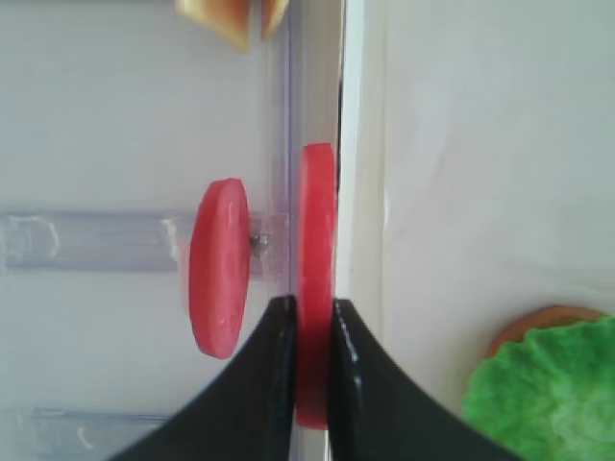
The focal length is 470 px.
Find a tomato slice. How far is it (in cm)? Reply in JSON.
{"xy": [315, 240], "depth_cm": 10.3}
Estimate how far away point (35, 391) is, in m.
0.293
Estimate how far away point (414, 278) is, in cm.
26.0
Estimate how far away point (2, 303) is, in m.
0.281
